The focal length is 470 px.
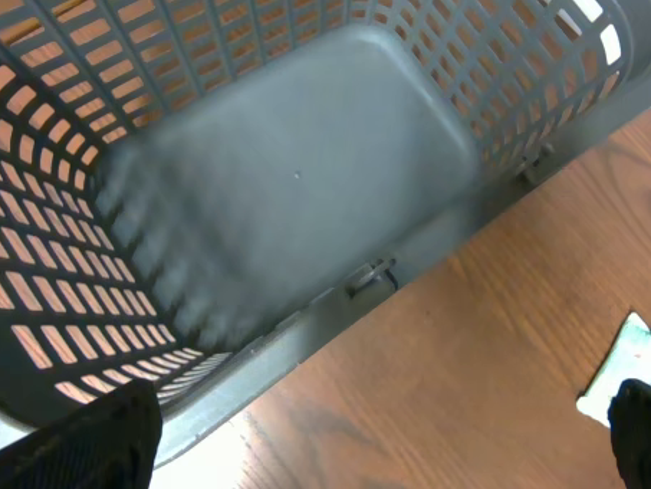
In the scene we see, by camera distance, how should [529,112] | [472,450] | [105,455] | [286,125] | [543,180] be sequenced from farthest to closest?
[286,125] → [472,450] → [529,112] → [543,180] → [105,455]

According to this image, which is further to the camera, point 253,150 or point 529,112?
point 253,150

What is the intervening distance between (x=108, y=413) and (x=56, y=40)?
0.334 meters

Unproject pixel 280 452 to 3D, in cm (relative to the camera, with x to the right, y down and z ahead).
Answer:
(-4.1, 19.9, 45.5)

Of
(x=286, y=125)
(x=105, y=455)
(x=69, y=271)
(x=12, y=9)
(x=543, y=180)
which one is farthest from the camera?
(x=286, y=125)

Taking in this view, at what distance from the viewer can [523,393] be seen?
47.3 centimetres

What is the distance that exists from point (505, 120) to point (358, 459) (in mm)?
366

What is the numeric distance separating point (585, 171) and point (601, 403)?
0.266m

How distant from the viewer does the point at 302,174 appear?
50.7cm

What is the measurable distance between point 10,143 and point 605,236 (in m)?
0.575

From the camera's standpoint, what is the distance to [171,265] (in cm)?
48.1

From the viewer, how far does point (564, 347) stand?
0.485m

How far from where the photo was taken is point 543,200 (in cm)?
51.8

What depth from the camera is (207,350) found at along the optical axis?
0.466 metres

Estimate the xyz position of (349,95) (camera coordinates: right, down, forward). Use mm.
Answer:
(29, -169, 530)

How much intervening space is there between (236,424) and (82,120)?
307mm

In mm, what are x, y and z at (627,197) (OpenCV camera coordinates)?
(365, -57, 523)

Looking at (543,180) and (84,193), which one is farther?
(84,193)

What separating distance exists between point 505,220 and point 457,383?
188mm

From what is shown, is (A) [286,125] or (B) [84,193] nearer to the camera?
(B) [84,193]

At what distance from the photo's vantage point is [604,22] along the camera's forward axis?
0.291 metres

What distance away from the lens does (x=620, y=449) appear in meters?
0.087

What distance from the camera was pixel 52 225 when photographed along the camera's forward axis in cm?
36.6
